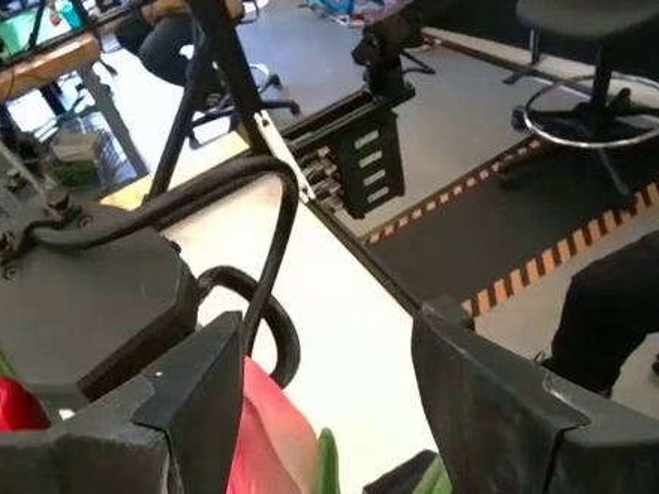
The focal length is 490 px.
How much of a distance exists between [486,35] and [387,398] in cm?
253.1

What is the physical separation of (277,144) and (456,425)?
0.671 metres

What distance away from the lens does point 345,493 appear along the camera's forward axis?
0.421 metres

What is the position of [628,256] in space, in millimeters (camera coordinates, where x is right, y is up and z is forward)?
(479, -16, 827)

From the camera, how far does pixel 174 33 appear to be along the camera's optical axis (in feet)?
6.868

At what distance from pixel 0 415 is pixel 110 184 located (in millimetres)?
2280

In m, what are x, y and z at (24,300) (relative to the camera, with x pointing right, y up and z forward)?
(-0.097, -0.017, 0.144)

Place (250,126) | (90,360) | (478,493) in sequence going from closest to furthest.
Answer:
(478,493)
(90,360)
(250,126)

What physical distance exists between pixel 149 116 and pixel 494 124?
1.782 meters

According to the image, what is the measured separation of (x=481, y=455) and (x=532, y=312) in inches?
57.57

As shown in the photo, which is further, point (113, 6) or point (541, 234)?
point (113, 6)

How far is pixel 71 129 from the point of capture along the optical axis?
7.678 feet

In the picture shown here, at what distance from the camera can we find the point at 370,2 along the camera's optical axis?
116.43 inches

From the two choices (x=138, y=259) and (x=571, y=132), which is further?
(x=571, y=132)

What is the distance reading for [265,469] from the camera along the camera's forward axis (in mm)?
132

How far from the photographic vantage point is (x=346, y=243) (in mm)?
639

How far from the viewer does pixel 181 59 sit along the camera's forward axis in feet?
7.224

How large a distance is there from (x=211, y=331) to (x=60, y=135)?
2.600 m

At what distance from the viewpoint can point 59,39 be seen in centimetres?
165.0

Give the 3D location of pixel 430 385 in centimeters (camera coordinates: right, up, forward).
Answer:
(1.9, -2.7, 9.7)

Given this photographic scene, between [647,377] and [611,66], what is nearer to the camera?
[647,377]

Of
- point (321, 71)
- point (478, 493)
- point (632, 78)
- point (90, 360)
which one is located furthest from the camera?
point (321, 71)

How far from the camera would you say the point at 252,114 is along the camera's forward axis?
71.5 centimetres
